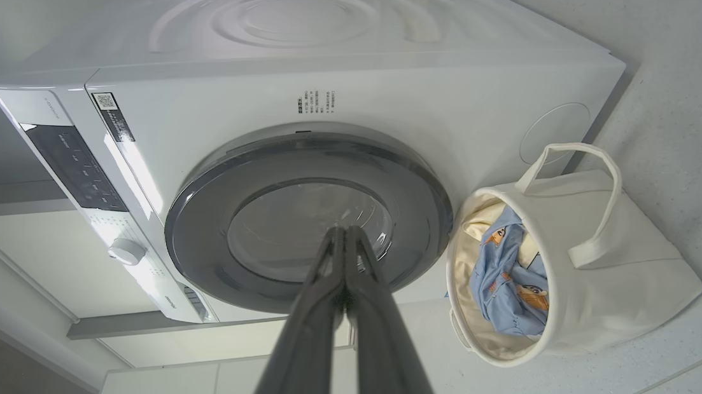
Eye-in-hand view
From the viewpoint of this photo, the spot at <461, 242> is 0.626 m away.
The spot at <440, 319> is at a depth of 1.308 m.
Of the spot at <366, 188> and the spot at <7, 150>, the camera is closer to the spot at <366, 188>.
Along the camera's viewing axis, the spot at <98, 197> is 0.455 m out.
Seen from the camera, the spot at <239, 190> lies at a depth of 0.451 m.
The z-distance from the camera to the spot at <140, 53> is 0.403 m.
